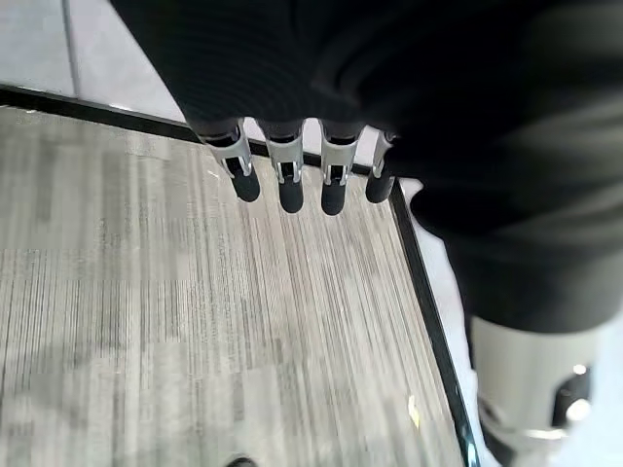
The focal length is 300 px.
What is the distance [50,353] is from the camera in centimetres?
47.3

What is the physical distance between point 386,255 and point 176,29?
91.4cm

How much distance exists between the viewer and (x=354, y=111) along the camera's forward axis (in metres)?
0.074

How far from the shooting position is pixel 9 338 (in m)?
0.454

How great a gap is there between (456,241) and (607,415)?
816 mm

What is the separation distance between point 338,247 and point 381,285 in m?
0.171

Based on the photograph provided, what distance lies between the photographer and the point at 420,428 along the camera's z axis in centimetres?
78.8

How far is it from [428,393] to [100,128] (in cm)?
100.9

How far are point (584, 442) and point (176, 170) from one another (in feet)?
3.376

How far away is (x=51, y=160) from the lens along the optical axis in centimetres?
56.2

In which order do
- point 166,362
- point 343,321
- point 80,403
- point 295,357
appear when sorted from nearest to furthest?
point 80,403
point 166,362
point 295,357
point 343,321

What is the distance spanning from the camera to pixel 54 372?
1.538 ft

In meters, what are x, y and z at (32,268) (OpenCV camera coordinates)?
(-0.463, 0.026, 0.495)

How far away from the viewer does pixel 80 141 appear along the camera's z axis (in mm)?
599

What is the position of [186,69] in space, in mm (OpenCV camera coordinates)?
(-30, -42, 71)

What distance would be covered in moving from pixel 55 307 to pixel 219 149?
0.549 meters

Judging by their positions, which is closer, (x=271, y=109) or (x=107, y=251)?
(x=271, y=109)

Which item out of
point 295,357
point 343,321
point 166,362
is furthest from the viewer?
point 343,321

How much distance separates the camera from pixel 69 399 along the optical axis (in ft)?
1.534

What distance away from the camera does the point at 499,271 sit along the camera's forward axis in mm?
65

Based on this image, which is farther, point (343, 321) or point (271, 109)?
point (343, 321)

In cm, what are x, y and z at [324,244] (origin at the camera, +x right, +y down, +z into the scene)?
(1.7, -1.9, 83.2)

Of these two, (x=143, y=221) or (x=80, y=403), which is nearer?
(x=80, y=403)
